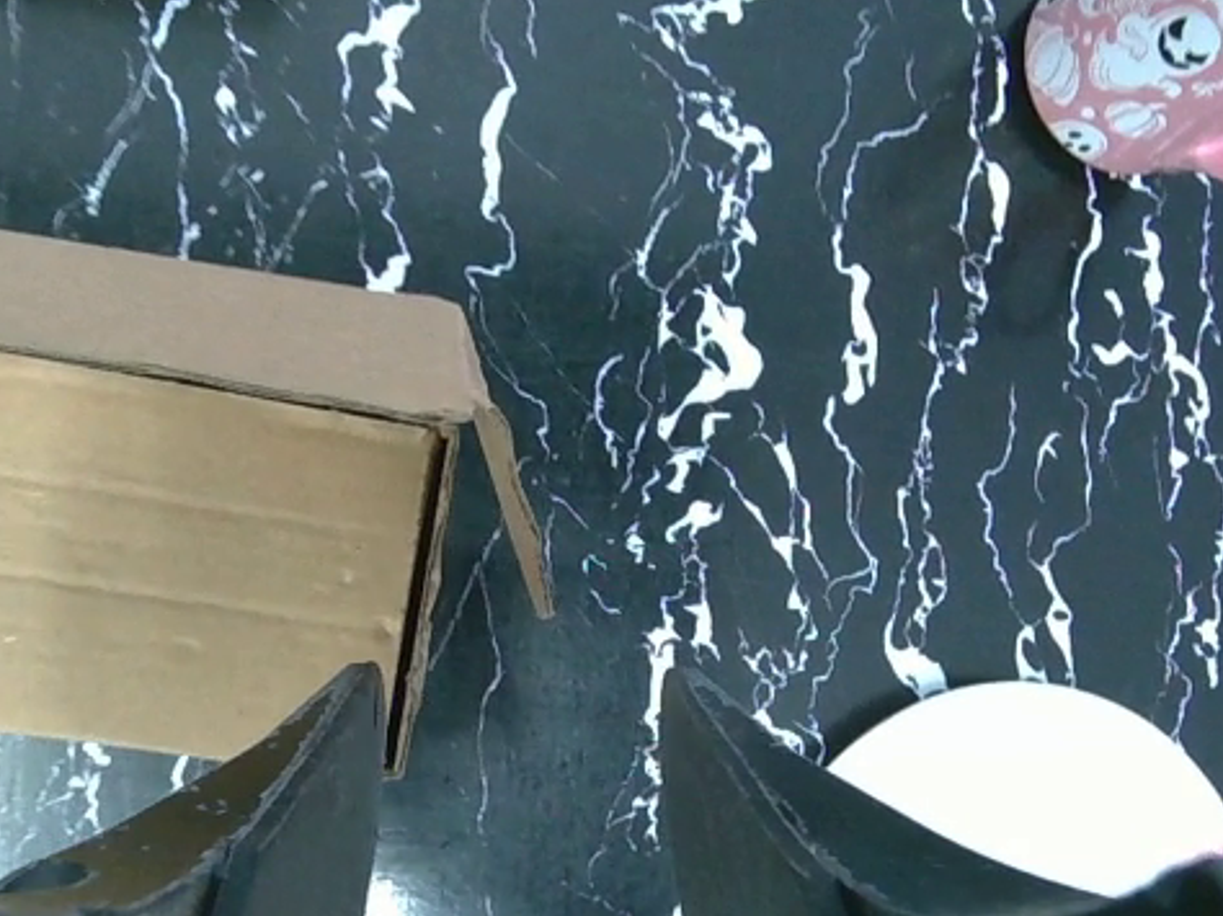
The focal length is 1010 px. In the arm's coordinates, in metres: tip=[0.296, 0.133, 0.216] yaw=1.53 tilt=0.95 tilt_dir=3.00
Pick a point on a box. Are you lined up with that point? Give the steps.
Box: pixel (32, 486)
Spot straight below the gripper: (446, 662)
Offset right in the image ≈ -0.075 m
Offset up in the image ≈ 0.033 m
Image right, in the arm's axes = (cos(yaw), sin(yaw)) = (cos(1.53), sin(1.53)) = (0.041, 0.999)
Image up, in the arm's axes = (-sin(yaw), cos(yaw)) = (-0.999, 0.041)
Move = offset right * image right + offset up * image up = -0.075 * (0.041, 0.999) + 0.033 * (-0.999, 0.041) = (-0.036, -0.074) m
Target = tip + move = (0.296, 0.133) + (-0.036, -0.074) = (0.260, 0.059) m
Length of the move = sqrt((-0.036)^2 + (-0.074)^2) = 0.082 m
Lined up (within 0.02 m)? 0.082 >= 0.02, so no
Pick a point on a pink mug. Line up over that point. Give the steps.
Pink mug: pixel (1177, 34)
Spot straight below the gripper: (446, 662)
Offset right in the image ≈ 0.234 m
Offset up in the image ≈ 0.202 m
Image right, in the arm's axes = (cos(yaw), sin(yaw)) = (cos(1.53), sin(1.53)) = (0.041, 0.999)
Image up, in the arm's axes = (-sin(yaw), cos(yaw)) = (-0.999, 0.041)
Move = offset right * image right + offset up * image up = 0.234 * (0.041, 0.999) + 0.202 * (-0.999, 0.041) = (-0.192, 0.242) m
Target = tip + move = (0.296, 0.133) + (-0.192, 0.242) = (0.104, 0.375) m
Length of the move = sqrt((-0.192)^2 + 0.242^2) = 0.309 m
Lined up before moving (within 0.02 m)? 0.309 >= 0.02, so no
